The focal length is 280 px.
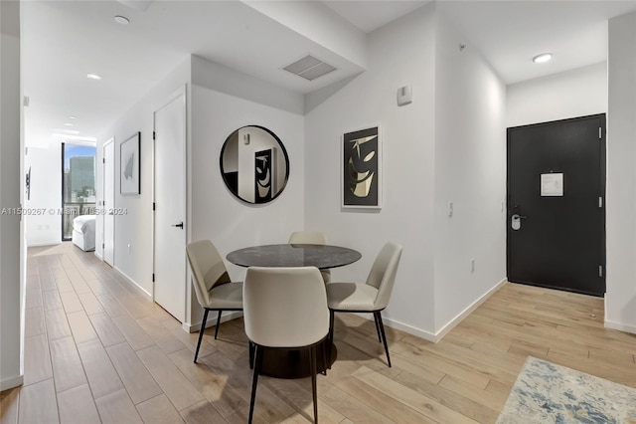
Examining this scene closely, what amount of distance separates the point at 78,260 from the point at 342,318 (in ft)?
18.2

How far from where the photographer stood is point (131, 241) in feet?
13.1

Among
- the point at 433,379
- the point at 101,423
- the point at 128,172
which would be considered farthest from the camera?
the point at 128,172

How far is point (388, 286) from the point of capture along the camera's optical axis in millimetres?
1986

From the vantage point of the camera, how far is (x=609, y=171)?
261cm

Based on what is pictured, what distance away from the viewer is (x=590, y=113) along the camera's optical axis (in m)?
3.43

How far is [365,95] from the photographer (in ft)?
9.36

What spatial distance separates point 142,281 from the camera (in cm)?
364

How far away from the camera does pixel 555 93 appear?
3668 mm

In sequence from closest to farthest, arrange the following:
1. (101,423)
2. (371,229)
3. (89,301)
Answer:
(101,423) → (371,229) → (89,301)

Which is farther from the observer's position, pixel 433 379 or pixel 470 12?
pixel 470 12

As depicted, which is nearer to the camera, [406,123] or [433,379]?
[433,379]

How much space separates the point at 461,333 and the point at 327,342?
1.29m

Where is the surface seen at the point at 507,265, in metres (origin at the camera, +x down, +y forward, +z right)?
(0.77, 4.08, 2.73)

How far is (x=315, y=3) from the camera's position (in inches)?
91.7

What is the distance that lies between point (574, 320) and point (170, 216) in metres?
4.19

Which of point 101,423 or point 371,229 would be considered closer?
point 101,423

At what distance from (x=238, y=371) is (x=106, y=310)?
6.72 feet

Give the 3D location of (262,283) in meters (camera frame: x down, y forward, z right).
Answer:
(0.36, 1.43, -0.28)

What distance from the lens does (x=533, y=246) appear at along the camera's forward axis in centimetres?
387

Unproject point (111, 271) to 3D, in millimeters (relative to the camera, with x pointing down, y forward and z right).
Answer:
(981, 4699, -3421)

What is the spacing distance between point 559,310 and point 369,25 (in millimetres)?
3558

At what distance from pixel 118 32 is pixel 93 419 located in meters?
2.72
